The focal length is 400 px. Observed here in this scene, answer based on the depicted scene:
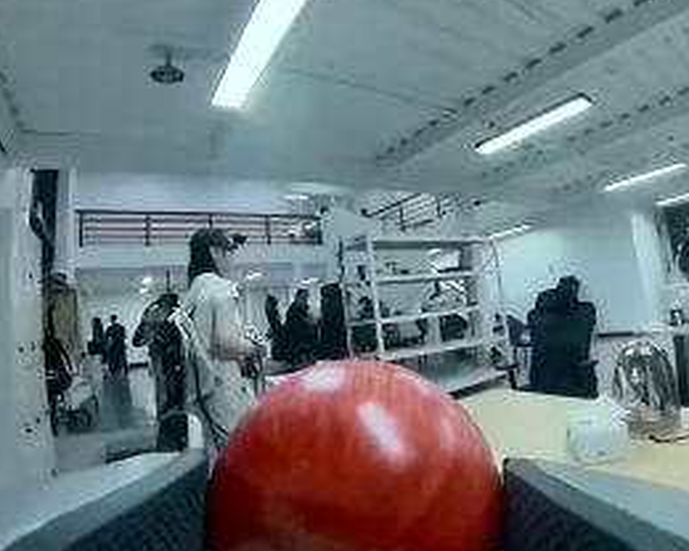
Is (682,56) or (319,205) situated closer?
(682,56)

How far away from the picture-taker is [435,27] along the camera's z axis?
2340 mm

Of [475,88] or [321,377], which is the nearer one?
[321,377]

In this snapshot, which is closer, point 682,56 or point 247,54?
point 247,54

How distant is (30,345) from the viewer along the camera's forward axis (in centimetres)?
214.4

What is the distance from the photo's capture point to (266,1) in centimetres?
156.1

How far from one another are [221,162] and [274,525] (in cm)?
406.6

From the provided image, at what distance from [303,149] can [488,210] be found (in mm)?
3041

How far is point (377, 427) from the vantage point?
0.08 meters

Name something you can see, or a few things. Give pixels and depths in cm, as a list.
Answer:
- apple (351, 504): 6.9 cm

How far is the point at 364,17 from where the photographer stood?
7.232 ft

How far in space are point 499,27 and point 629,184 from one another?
3716 millimetres

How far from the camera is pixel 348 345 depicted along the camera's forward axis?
4272mm

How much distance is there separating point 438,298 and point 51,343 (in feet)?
13.23

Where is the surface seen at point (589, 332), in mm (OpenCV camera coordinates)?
(1620, 383, 2395)

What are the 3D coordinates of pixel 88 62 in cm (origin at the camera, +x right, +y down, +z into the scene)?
(-168.9, -139.3, 221.4)

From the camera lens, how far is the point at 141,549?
0.06 meters

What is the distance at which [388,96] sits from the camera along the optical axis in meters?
3.18
